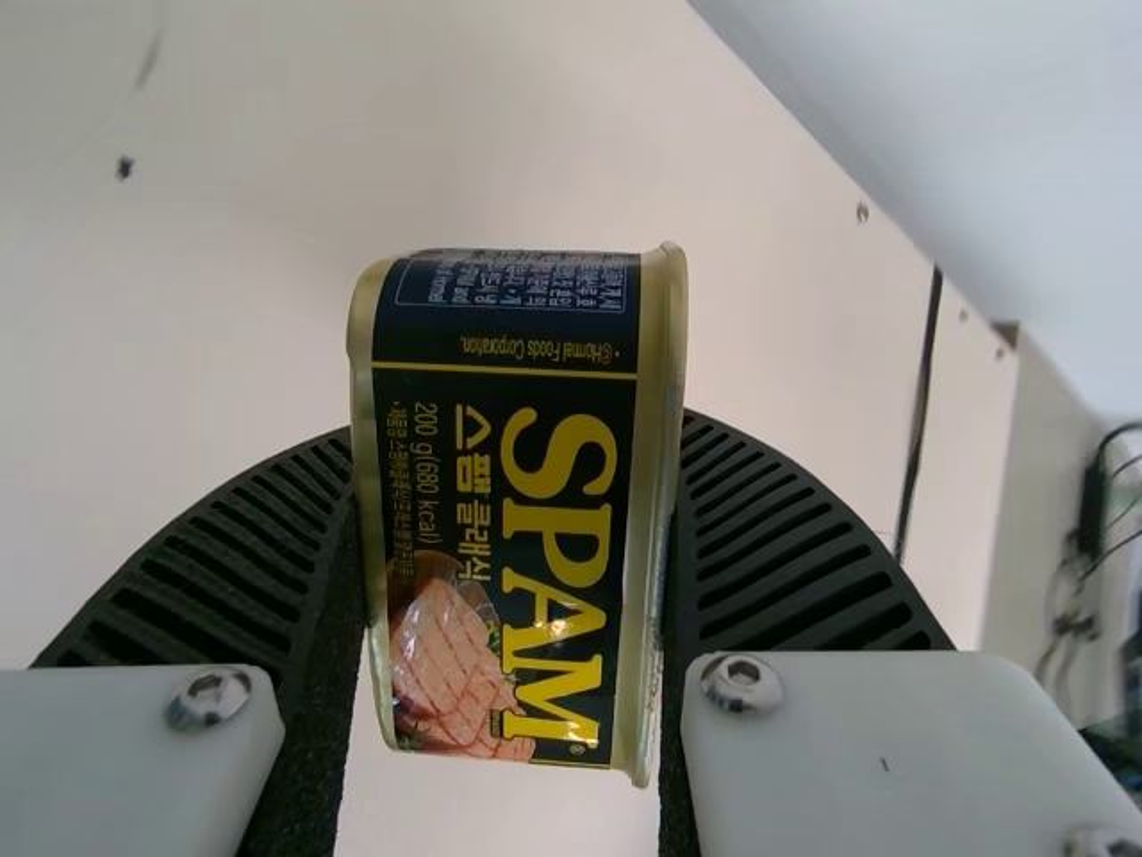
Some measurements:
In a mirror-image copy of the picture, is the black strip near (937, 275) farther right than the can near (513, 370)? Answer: no
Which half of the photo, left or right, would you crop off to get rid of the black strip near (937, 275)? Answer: right
